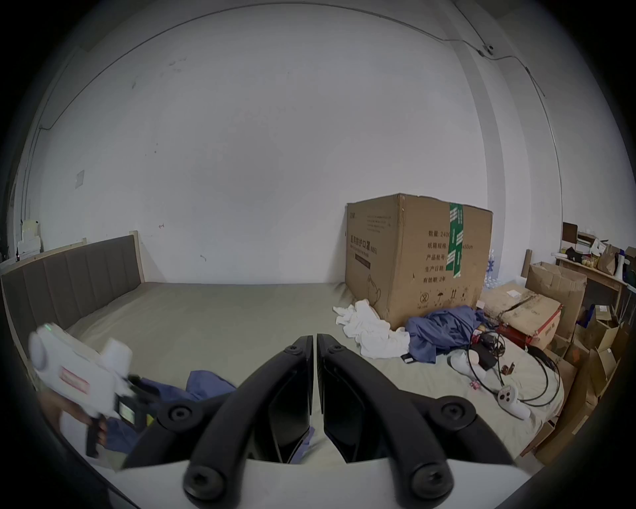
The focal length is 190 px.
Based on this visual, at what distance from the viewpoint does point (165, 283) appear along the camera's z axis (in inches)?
41.01

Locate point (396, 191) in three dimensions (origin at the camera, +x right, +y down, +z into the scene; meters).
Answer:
(0.521, -0.425, 1.142)

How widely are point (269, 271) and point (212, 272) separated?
394 millimetres

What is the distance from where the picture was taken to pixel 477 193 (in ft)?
3.909

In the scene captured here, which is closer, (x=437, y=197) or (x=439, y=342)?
(x=439, y=342)

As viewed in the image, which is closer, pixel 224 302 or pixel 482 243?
pixel 482 243

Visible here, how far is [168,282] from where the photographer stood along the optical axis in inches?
43.06

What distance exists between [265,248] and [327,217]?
0.422 metres

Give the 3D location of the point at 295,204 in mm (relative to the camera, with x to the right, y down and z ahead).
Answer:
(-137, -304, 1097)

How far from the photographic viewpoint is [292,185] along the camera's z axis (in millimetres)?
1072

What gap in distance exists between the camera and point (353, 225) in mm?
1017

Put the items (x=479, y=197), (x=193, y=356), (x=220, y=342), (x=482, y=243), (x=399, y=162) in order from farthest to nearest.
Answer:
(x=479, y=197) > (x=399, y=162) > (x=482, y=243) > (x=220, y=342) > (x=193, y=356)

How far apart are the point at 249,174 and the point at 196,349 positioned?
37.84 inches

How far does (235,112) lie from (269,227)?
32.14 inches

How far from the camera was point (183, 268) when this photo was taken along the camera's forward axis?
108.4 cm

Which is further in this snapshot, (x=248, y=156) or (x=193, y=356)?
(x=248, y=156)

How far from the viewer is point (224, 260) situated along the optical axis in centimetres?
111.1

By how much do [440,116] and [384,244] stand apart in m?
1.362

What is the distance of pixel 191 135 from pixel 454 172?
1.952m

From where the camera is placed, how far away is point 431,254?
58.2cm

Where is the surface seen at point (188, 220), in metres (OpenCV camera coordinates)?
(-0.842, -0.223, 1.030)

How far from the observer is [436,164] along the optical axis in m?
1.117

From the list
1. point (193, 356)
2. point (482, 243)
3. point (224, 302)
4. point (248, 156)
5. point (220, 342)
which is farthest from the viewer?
point (248, 156)
